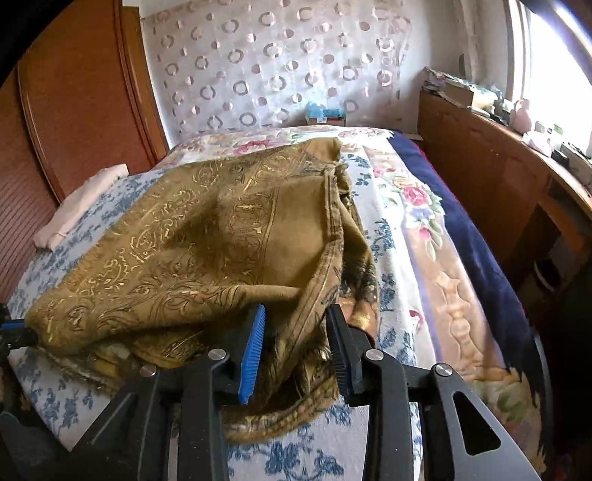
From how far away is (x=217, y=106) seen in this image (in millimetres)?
1797

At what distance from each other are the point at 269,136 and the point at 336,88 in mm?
938

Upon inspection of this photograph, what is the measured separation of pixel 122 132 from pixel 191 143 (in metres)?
0.47

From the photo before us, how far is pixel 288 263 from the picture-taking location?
0.16 m

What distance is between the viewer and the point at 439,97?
1293 millimetres

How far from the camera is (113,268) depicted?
0.17 m

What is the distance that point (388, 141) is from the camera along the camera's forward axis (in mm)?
1120

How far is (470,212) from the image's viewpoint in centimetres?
117.1

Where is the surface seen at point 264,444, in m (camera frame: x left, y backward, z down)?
(0.022, -0.114, 0.135)

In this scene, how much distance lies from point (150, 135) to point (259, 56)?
3.569 feet

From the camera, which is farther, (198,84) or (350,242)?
(198,84)

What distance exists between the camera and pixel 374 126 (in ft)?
6.01

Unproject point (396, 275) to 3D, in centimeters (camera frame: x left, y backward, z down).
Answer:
(-8.9, -19.7, 3.0)

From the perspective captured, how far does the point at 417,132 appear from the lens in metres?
1.79

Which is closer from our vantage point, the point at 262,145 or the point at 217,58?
the point at 262,145

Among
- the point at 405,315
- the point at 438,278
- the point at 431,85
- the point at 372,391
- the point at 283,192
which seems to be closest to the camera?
the point at 372,391

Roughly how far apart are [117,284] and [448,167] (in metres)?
1.82
